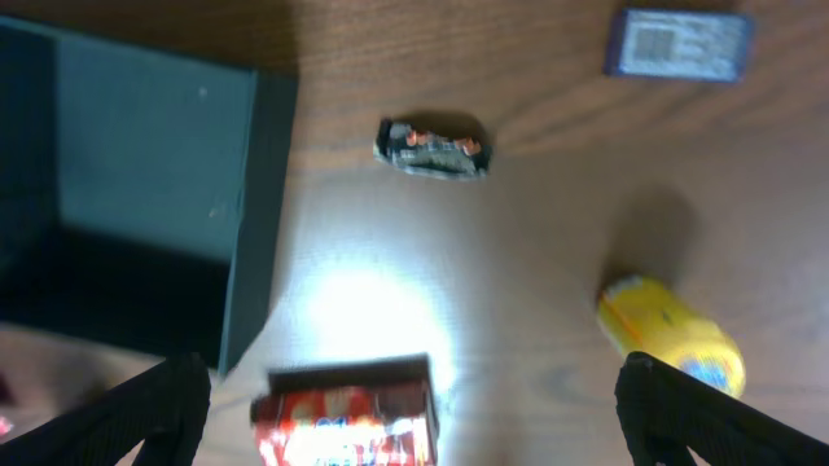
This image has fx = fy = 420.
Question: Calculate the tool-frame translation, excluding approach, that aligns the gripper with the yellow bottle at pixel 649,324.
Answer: 15.1 cm right, 9.3 cm down

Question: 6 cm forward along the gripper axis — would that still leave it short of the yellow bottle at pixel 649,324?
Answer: yes

